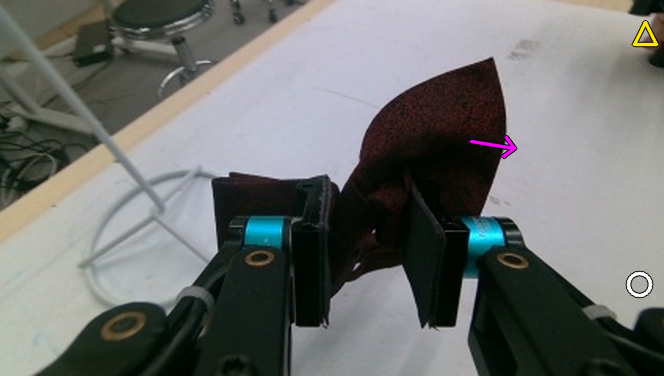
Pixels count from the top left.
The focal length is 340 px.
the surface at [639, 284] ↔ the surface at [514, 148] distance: 5.5 inches
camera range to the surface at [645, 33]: 16.0 inches
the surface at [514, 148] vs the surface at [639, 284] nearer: the surface at [639, 284]
